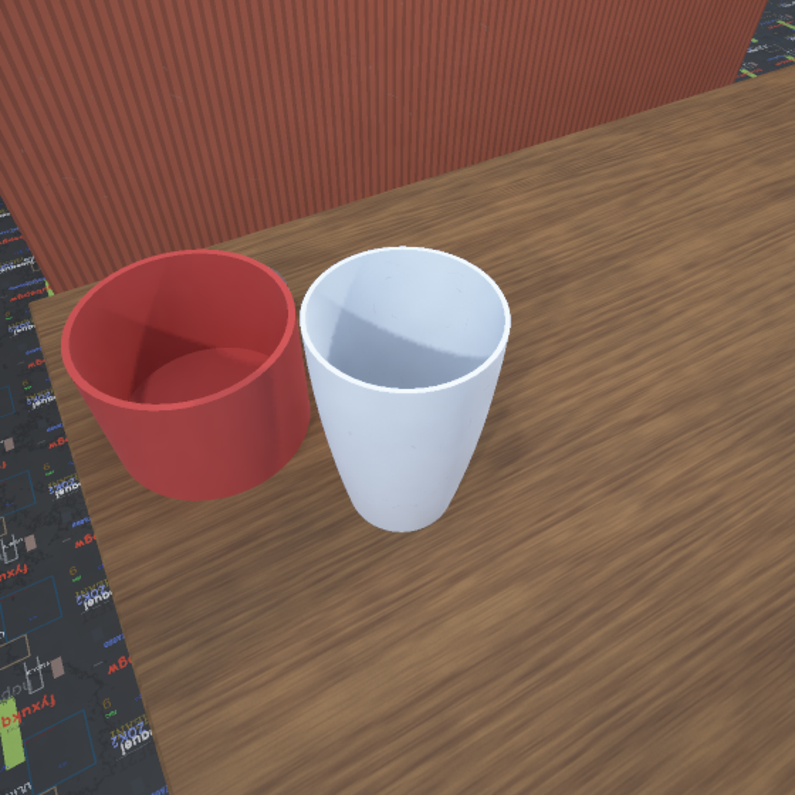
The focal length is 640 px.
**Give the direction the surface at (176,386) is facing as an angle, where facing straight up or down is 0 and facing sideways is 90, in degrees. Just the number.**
0

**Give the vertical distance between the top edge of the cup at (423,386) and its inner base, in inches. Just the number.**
4.7

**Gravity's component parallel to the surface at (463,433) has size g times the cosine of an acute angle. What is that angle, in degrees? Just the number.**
4

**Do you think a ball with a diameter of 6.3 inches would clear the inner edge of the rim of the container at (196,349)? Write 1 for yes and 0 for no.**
0

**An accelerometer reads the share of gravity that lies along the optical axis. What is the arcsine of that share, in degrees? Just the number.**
51

